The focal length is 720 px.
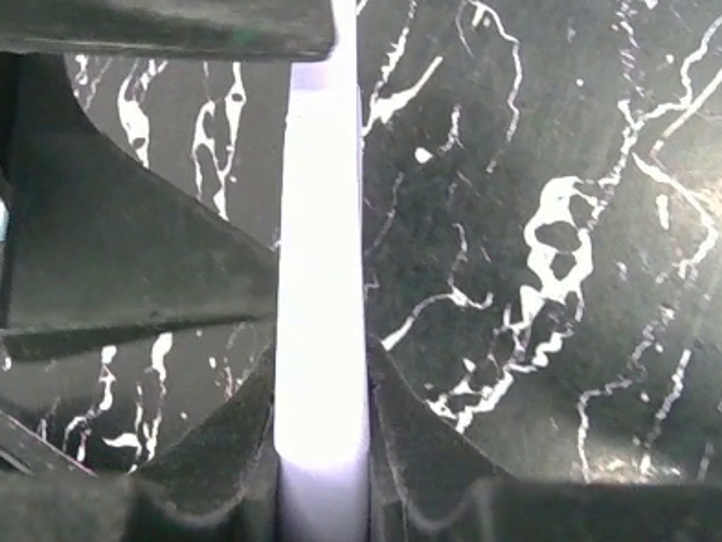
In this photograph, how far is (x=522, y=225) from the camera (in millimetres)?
266

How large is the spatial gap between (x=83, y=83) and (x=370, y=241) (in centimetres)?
19.1

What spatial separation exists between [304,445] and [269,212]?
0.237 metres

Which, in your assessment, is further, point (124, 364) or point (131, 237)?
point (124, 364)

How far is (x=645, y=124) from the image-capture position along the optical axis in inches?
9.80

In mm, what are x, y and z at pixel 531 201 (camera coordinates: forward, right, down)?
(265, 62, -25)

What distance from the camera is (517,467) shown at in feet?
0.861

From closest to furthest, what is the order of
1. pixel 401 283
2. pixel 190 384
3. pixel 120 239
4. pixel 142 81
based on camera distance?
pixel 120 239, pixel 401 283, pixel 190 384, pixel 142 81

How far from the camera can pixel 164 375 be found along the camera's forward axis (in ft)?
1.109

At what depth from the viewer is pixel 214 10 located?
0.329ft

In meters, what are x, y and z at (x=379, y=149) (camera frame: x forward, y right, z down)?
(0.294, 0.007, -0.049)

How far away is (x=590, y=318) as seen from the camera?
25.4 cm

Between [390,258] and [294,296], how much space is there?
0.193 m

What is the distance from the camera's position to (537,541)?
0.033 m

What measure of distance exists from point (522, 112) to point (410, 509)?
8.87 inches

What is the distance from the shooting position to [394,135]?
0.291m

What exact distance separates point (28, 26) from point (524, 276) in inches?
7.98

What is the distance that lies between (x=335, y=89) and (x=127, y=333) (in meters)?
0.096

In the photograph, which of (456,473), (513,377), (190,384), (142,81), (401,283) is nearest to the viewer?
(456,473)

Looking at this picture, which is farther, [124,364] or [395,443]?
[124,364]

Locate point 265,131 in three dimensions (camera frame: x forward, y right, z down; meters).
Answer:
(0.319, -0.043, -0.062)

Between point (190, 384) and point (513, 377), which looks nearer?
point (513, 377)

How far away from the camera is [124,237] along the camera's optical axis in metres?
0.190
